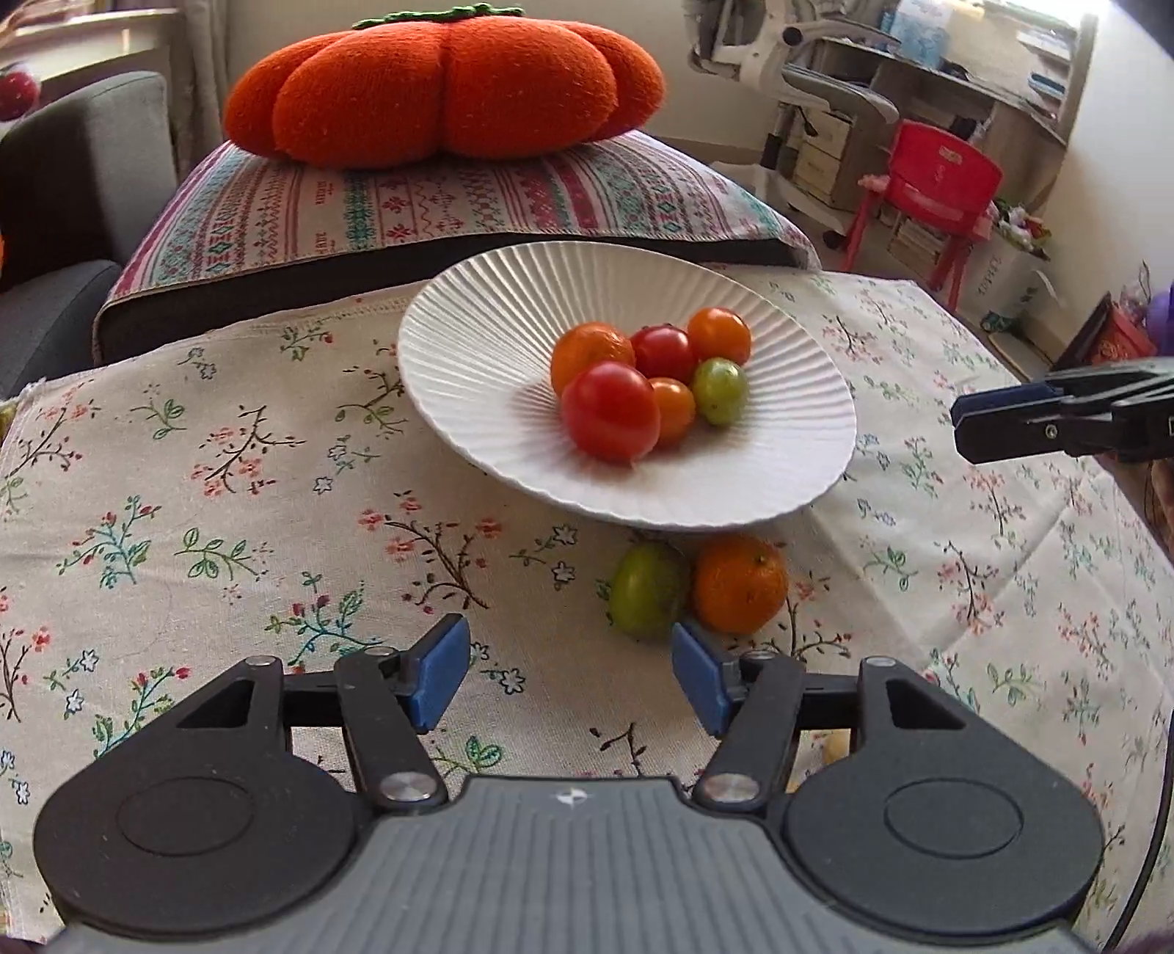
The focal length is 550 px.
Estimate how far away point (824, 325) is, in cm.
37.6
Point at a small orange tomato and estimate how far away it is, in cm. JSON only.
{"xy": [673, 409], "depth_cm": 23.2}
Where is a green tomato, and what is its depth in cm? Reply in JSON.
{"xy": [720, 391], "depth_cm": 23.9}
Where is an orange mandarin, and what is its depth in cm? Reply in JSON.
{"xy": [739, 584], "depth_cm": 18.0}
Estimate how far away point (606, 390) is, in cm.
19.9
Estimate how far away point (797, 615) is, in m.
0.205
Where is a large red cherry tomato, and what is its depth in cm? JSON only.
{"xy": [611, 412], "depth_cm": 19.9}
